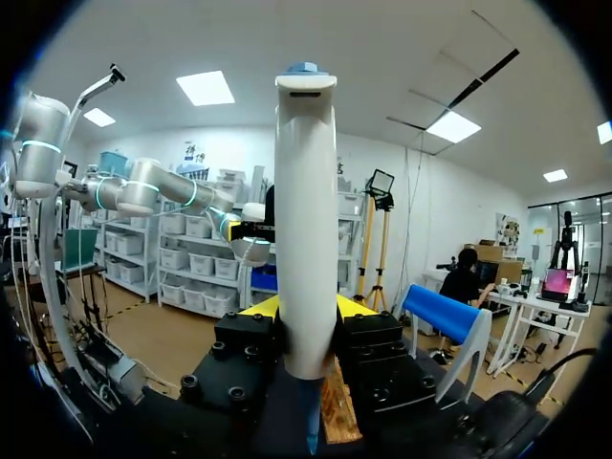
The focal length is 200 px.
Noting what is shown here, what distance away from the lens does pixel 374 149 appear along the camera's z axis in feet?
8.87

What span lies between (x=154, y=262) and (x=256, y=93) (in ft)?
8.14

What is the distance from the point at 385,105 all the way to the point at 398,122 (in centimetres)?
39.8

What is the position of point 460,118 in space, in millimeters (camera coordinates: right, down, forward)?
(1759, -1239, 1627)

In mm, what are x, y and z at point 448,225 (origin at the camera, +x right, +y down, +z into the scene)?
(2225, 20, 2716)

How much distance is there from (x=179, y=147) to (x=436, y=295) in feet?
11.33

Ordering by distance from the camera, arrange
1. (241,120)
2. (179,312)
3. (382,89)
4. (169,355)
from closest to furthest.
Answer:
(169,355), (382,89), (179,312), (241,120)

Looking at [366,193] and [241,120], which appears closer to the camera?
[366,193]

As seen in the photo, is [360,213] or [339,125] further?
[339,125]

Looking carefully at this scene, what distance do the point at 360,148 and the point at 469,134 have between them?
161.6 cm

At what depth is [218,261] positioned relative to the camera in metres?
2.01

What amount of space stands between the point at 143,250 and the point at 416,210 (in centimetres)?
415.1

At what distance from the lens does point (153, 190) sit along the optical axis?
478 millimetres

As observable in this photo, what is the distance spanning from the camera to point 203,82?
154.8cm

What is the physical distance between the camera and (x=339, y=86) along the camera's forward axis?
1686 millimetres

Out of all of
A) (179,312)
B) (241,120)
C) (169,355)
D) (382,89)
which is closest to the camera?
(169,355)

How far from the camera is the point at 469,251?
4.819 ft

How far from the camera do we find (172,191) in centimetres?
57.1

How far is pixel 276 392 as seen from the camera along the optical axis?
13.51 inches

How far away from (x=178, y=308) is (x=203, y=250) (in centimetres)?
86.9

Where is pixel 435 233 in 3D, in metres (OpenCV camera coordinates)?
(1.935, 0.152, 2.687)

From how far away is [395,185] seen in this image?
268.3 centimetres

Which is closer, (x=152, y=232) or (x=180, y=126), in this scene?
(x=152, y=232)
